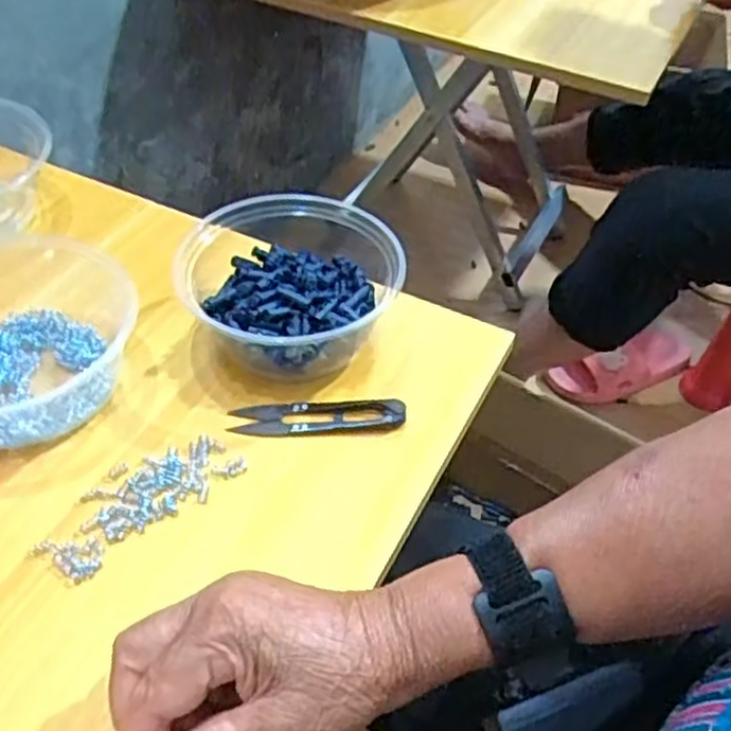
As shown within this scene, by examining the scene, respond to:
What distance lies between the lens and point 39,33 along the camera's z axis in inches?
30.86

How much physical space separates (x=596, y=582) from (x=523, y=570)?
1.19 inches

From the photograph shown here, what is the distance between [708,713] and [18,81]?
2.587ft

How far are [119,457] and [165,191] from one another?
69.8 cm

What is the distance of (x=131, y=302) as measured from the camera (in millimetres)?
452

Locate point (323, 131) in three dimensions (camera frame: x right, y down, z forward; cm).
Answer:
(-7.3, -41.0, 137.8)

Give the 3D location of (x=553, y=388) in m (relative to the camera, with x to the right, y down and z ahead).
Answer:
(0.282, 0.035, 1.148)

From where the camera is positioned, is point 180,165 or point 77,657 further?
point 180,165

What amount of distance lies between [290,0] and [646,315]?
1.784ft

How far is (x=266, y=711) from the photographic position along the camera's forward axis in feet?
0.984

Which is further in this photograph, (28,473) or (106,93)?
(106,93)

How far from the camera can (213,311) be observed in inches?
18.43

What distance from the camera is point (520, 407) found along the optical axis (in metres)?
0.837

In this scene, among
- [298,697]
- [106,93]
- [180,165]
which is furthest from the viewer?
[180,165]

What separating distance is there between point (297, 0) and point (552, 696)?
776mm

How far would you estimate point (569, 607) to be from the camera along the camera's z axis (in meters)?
0.319

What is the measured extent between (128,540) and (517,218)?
1.151 m

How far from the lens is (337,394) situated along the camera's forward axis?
1.551 ft

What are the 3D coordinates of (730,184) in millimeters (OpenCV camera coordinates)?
(389, -192, 818)

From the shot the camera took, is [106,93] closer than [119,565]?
No

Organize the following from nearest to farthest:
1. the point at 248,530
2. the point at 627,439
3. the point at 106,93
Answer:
the point at 248,530 → the point at 627,439 → the point at 106,93

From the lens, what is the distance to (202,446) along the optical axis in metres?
0.439

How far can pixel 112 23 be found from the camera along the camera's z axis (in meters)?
0.875
